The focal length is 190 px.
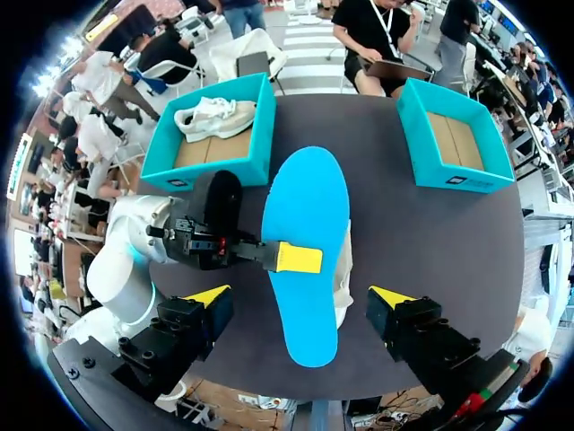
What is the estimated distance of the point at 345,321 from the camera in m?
0.415

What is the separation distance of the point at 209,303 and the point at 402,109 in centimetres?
65.3

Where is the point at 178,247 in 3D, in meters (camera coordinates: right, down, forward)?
(-0.132, 0.028, 0.172)

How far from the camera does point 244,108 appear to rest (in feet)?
1.506

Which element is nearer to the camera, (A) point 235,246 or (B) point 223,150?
(A) point 235,246

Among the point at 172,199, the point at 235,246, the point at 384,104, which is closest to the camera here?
the point at 235,246

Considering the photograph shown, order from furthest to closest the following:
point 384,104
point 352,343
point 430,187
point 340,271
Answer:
point 384,104 → point 430,187 → point 352,343 → point 340,271

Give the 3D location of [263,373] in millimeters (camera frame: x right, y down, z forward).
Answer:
(-106, 439, 404)

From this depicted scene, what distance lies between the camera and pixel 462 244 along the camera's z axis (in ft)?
1.336

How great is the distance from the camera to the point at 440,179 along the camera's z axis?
382 mm

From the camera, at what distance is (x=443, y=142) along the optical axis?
0.457 meters

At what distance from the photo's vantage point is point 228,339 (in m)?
0.431

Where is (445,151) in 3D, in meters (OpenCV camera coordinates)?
(0.475, -0.228, 0.452)

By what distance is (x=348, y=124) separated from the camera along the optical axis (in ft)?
1.636

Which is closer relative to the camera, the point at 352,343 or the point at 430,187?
the point at 352,343

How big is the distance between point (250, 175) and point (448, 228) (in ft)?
1.839

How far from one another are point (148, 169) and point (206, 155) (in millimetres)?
198

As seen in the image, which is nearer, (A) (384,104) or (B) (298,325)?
(B) (298,325)

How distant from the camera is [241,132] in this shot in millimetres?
522

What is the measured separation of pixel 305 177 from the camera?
19.6 centimetres

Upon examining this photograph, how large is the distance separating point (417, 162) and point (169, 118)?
78.8 centimetres

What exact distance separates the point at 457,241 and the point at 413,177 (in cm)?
23.6

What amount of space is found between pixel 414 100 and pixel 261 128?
0.419 metres
